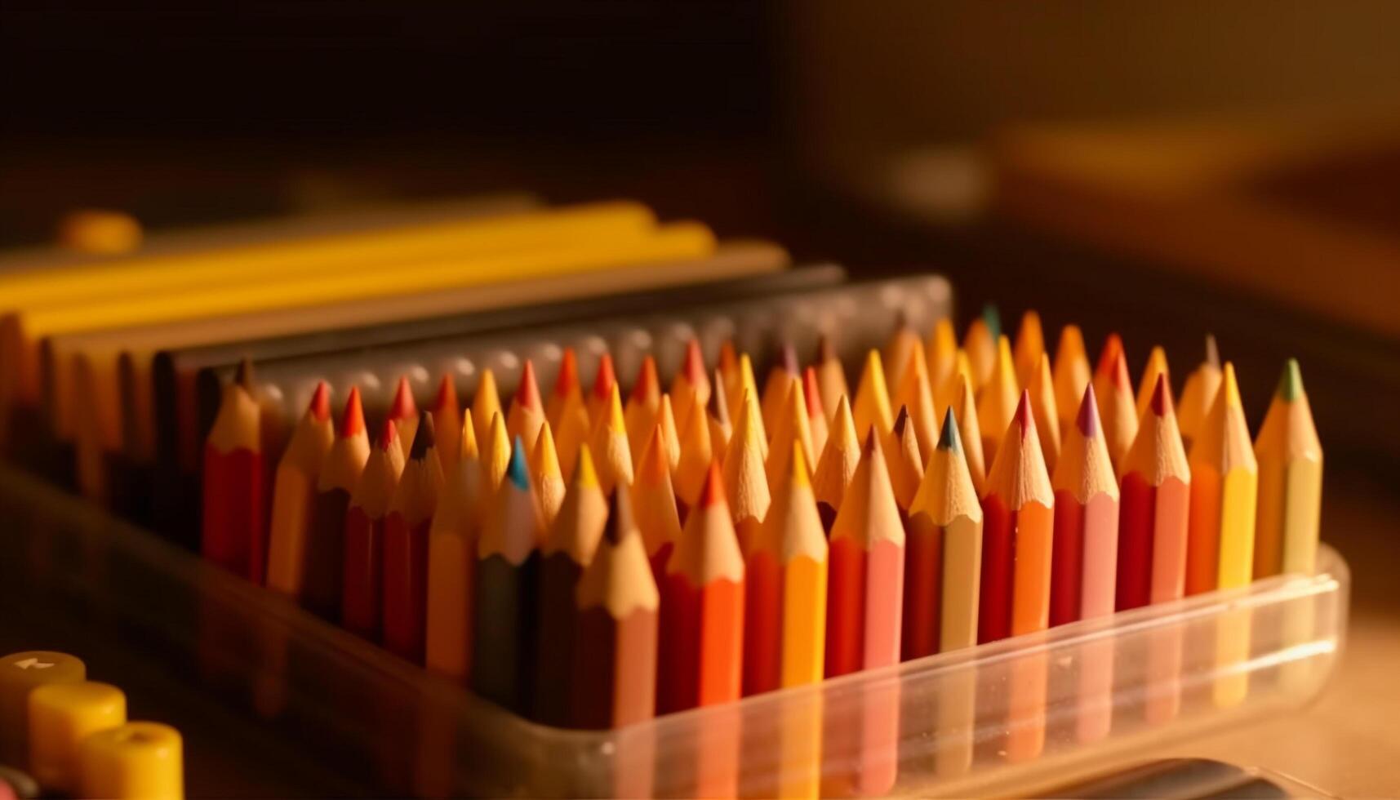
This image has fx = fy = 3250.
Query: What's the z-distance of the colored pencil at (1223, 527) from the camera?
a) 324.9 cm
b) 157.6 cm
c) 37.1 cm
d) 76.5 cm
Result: c) 37.1 cm
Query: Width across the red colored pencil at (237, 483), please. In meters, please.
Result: 0.007 m
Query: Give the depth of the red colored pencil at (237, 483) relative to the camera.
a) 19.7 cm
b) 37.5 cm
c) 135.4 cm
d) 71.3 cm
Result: b) 37.5 cm
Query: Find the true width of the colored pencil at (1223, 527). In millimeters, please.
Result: 8 mm
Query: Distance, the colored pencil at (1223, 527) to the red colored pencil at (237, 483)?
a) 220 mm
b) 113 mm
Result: b) 113 mm
